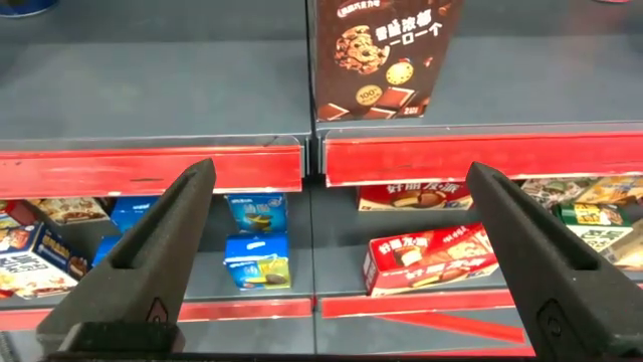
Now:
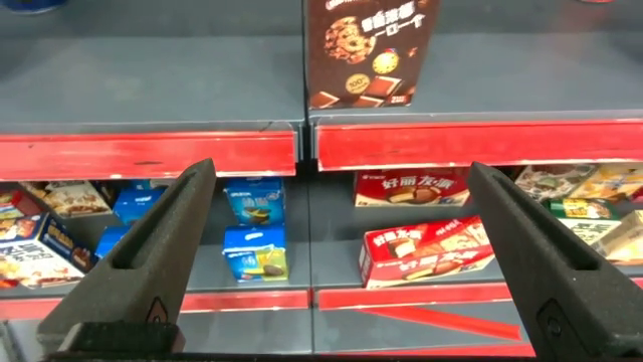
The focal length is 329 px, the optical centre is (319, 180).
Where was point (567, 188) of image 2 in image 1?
[575, 192]
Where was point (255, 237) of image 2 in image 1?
[257, 246]
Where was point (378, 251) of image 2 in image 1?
[383, 260]
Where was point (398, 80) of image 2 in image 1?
[412, 91]
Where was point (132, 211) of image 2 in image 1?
[129, 220]
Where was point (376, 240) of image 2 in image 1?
[381, 248]
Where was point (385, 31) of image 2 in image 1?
[400, 40]
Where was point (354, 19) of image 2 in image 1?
[367, 28]
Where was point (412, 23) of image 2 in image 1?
[430, 31]
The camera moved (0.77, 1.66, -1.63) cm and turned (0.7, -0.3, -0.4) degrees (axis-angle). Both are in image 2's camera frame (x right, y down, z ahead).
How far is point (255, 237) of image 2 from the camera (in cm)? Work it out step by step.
Same point in image 1: (257, 246)
Lens distortion: small
With the camera's turn undone = (257, 246) rotated by (-0.7, 0.3, 0.4) degrees = (258, 250)
Shift in y = 250 - 237 = 13 px
Pixels from centre = 250 - 180 = 70 px
Depth = (focal length · move down - pixels from centre · move ahead) / shift = (329 · 1.66 - 70 · (-1.63)) / 13 = (546.14 - (-114.1)) / 13 = 660.24 / 13 = 50.8 cm
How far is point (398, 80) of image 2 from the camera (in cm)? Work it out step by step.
Same point in image 1: (412, 91)
Lens distortion: small
With the camera's turn undone = (412, 91) rotated by (-0.7, 0.3, 0.4) degrees = (414, 96)
Shift in x = 414 - 398 = 16 px
Pixels from centre = 414 - 319 = 95 px
Depth = (focal length · move right - pixels from centre · move ahead) / shift = (329 · 0.77 - 95 · (-1.63)) / 16 = (253.33 - (-154.85)) / 16 = 408.18 / 16 = 25.5 cm
